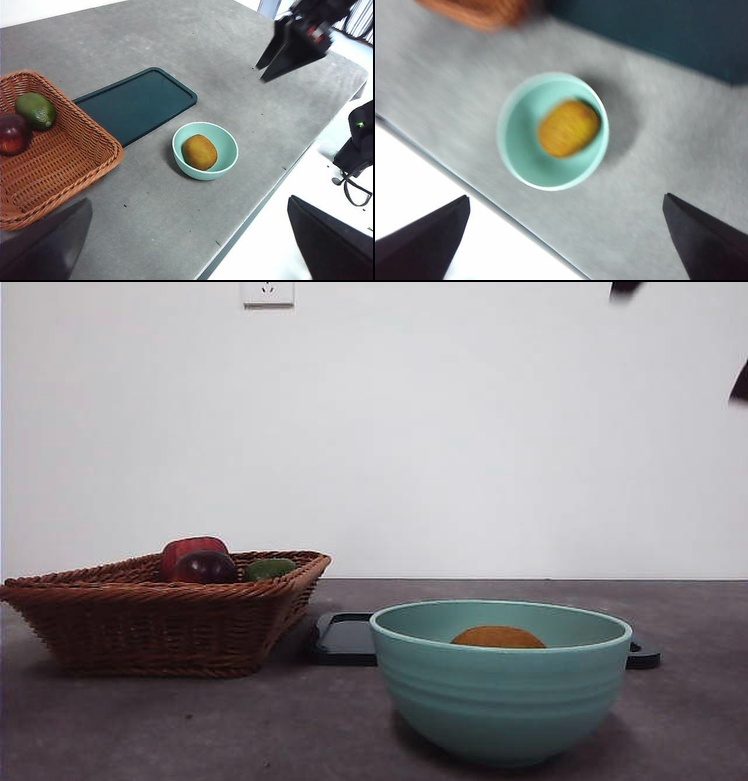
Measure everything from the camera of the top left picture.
L/R offset to the orange-brown fruit at pixel (199, 152) from the tips in metres?
Roughly 0.014 meters right for the orange-brown fruit at pixel (199, 152).
Along the line the hand is pointing, how far ahead of the fingertips does the brown wicker basket at pixel (58, 162) lie in metres?
Something like 0.304 meters.
Where does the dark purple-red fruit at pixel (13, 133) sit laterally compared with the fingertips in metres?
Approximately 0.279 meters left.
